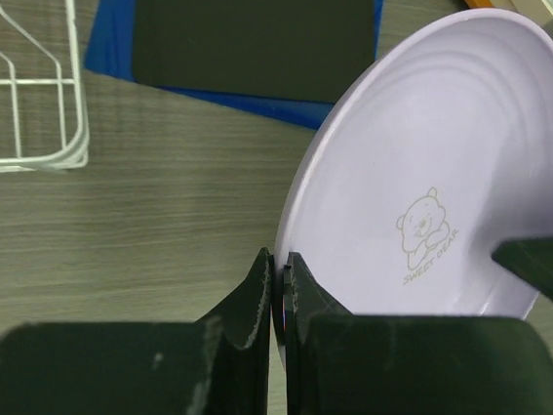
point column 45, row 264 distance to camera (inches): 11
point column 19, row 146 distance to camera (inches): 11
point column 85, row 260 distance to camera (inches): 12
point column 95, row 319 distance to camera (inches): 12
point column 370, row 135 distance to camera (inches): 6
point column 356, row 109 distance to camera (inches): 6
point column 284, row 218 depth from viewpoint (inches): 5
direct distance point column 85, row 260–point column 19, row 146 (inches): 4
